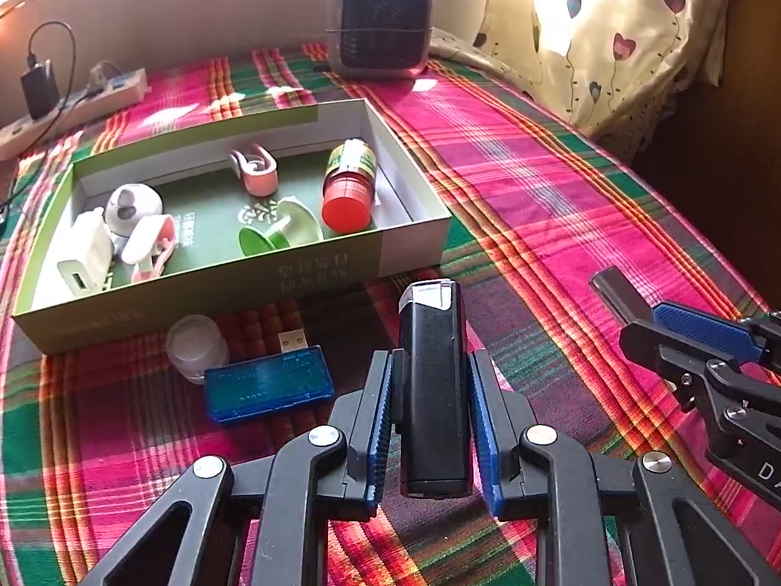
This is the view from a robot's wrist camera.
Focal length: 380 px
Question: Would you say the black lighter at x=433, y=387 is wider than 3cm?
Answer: No

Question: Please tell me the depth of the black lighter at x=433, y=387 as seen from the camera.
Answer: 10.2cm

